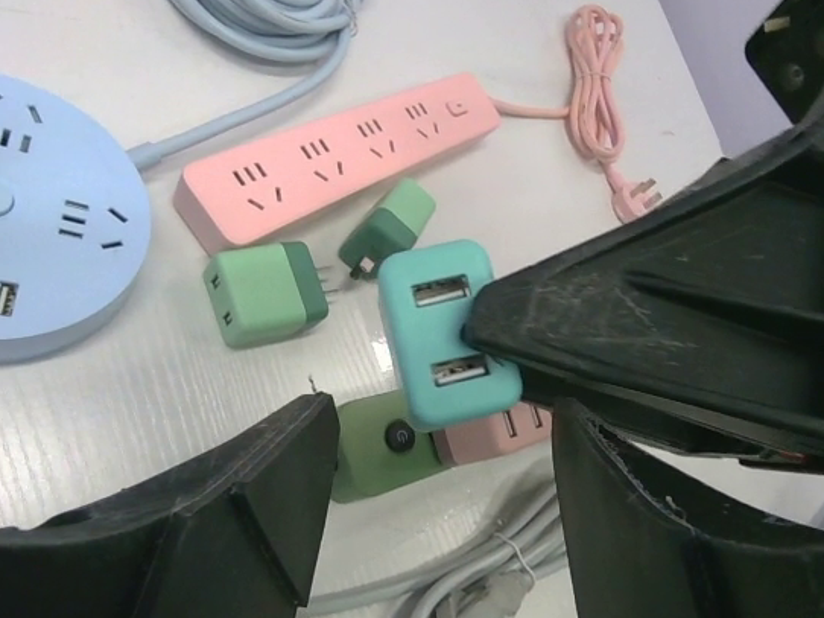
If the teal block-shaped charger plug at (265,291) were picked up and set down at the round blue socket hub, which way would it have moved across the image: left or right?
left

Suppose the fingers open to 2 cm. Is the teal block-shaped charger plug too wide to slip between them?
yes

